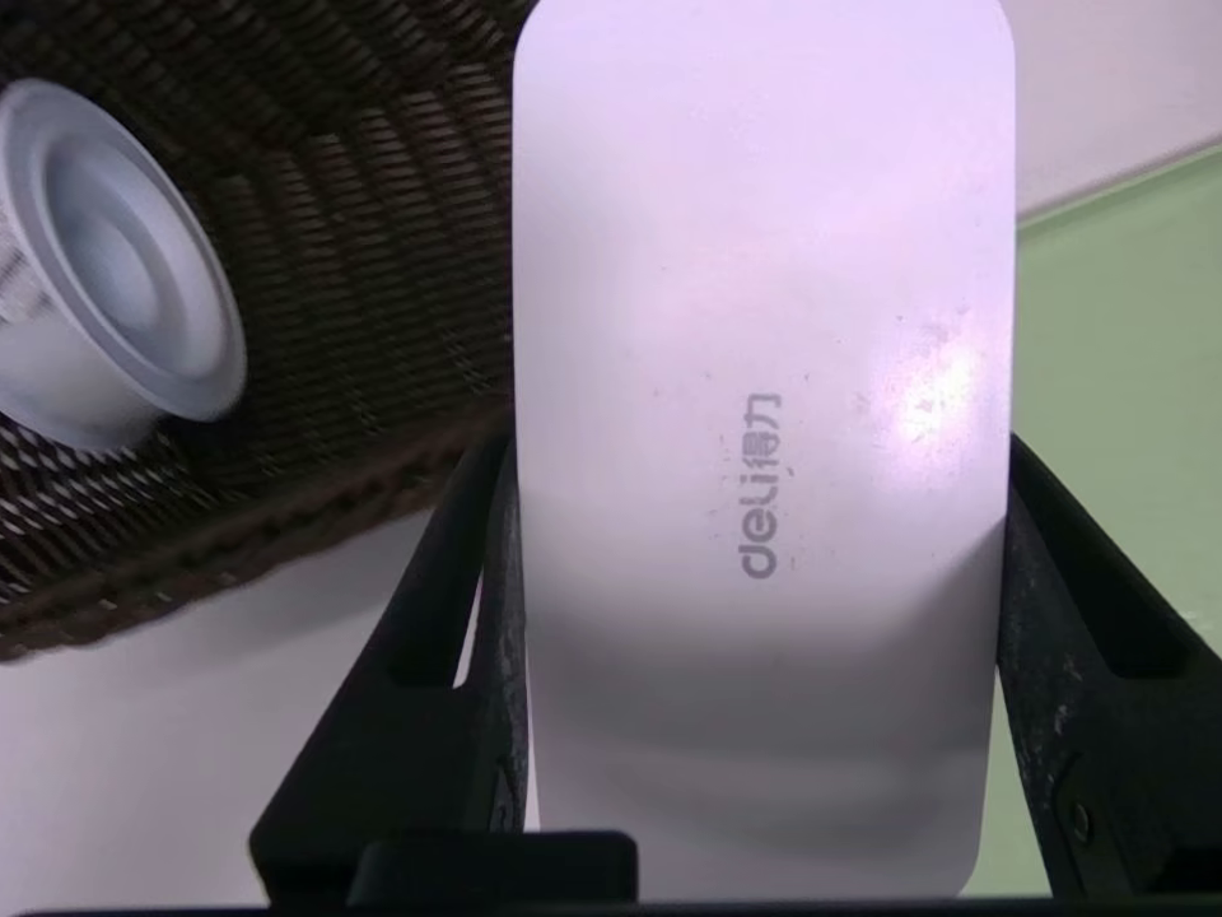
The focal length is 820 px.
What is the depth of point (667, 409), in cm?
10.9
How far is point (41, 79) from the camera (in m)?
0.266
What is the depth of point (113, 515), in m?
0.268
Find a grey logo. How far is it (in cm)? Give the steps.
Position in the image: (758, 479)
Edges: (756, 578), (762, 394)
Span in the image = sqrt((762 - 756)^2 + (578 - 394)^2) = 184 px
Actual span: about 2.5 cm
Distance = focal length * actual span / span in the image = 820 * 2.5 / 184 = 11.1 cm
